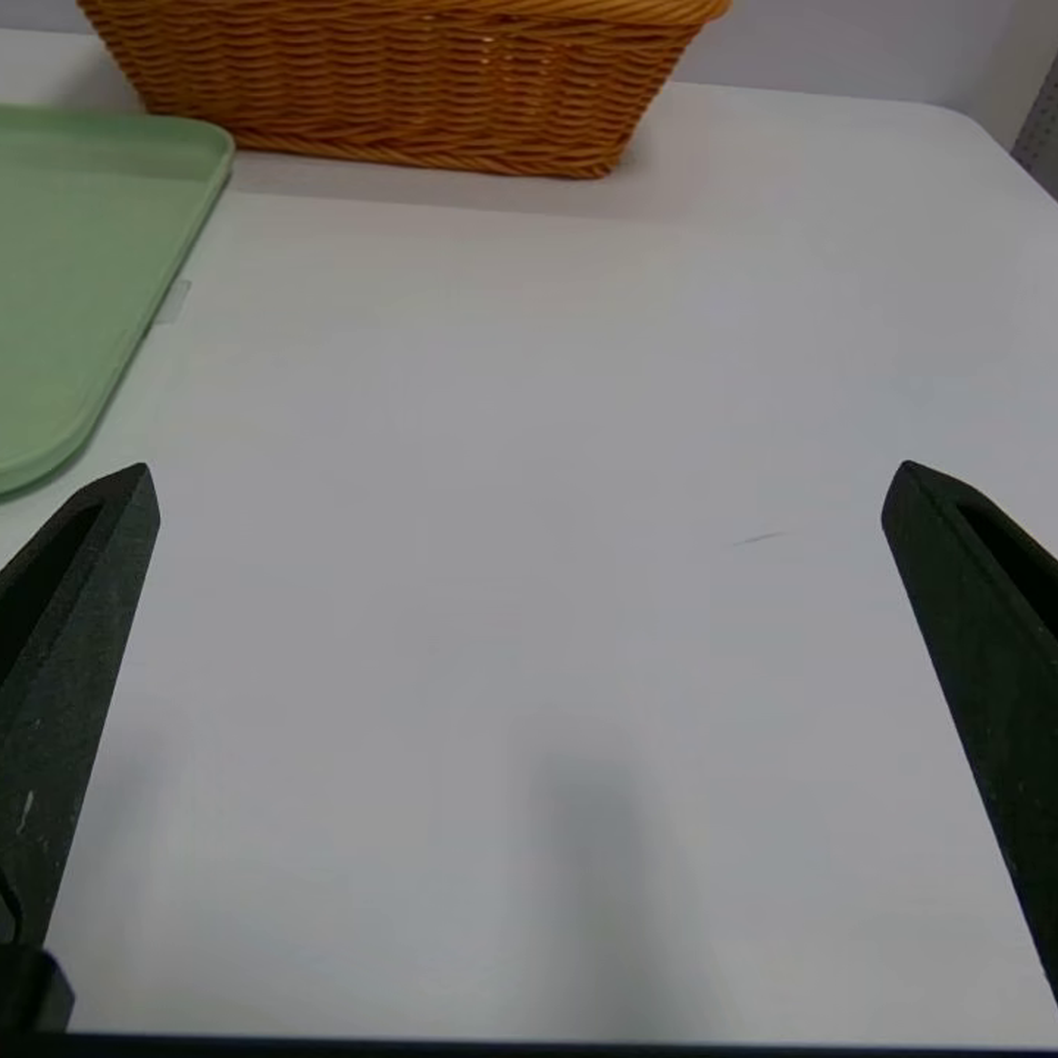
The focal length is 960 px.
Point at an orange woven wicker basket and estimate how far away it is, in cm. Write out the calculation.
Pixel: (503, 85)
Edges: (137, 88), (657, 88)
Span in the image = 657 - 137 = 520 px
Actual span ≈ 23.4 cm
Depth = focal length · actual span / span in the image = 960 · 23.4 / 520 = 43.2 cm
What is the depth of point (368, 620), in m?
0.237
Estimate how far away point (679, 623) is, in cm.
24.4
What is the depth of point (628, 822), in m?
0.201
